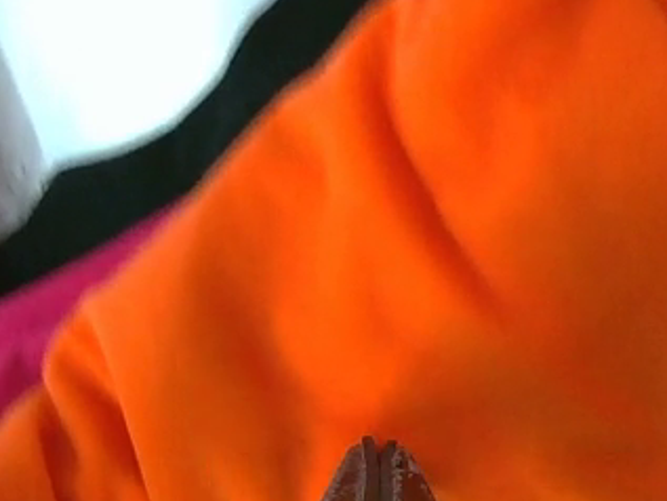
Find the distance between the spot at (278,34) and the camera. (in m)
0.220 meters

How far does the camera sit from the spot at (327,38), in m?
0.214 meters

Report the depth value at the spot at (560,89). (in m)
0.123 meters

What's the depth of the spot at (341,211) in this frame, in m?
0.147 meters

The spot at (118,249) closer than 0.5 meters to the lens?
Yes

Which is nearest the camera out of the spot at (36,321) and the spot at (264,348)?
The spot at (264,348)

